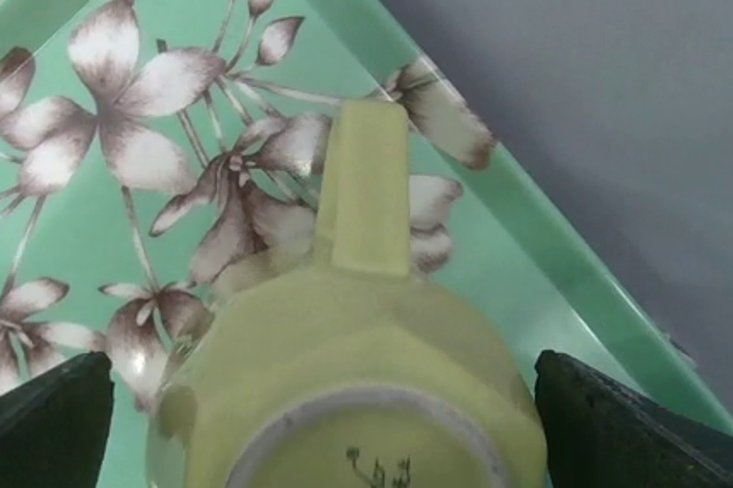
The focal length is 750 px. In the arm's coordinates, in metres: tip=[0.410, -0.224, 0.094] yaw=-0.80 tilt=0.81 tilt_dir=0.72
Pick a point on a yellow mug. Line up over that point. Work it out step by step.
Yellow mug: pixel (345, 441)
Where the gripper would land: (316, 411)
Error right in the picture ≈ 0.004 m
Error up in the picture ≈ 0.001 m
Picture right, in the arm's axes = (cos(yaw), sin(yaw)) = (cos(-0.80), sin(-0.80)) = (0.697, -0.717)
Picture up, in the arm's axes = (-sin(yaw), cos(yaw)) = (0.717, 0.697)
Move = error right * picture right + error up * picture up = 0.004 * (0.697, -0.717) + 0.001 * (0.717, 0.697) = (0.004, -0.002) m
New position = tip + move = (0.410, -0.224) + (0.004, -0.002) = (0.414, -0.226) m
Distance to move = sqrt(0.004^2 + (-0.002)^2) = 0.004 m
Lined up before moving (within 0.02 m)? 0.004 < 0.02, so yes
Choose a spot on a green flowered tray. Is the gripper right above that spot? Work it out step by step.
Green flowered tray: pixel (12, 231)
Where the gripper would land: (316, 411)
Error right in the picture ≈ -0.086 m
Error up in the picture ≈ 0.040 m
Picture right, in the arm's axes = (cos(yaw), sin(yaw)) = (cos(-0.80), sin(-0.80)) = (0.697, -0.717)
Picture up, in the arm's axes = (-sin(yaw), cos(yaw)) = (0.717, 0.697)
Move = error right * picture right + error up * picture up = -0.086 * (0.697, -0.717) + 0.040 * (0.717, 0.697) = (-0.031, 0.090) m
New position = tip + move = (0.410, -0.224) + (-0.031, 0.090) = (0.379, -0.134) m
Distance to move = sqrt((-0.031)^2 + 0.090^2) = 0.095 m
Lined up (within 0.02 m)? 0.095 >= 0.02, so no
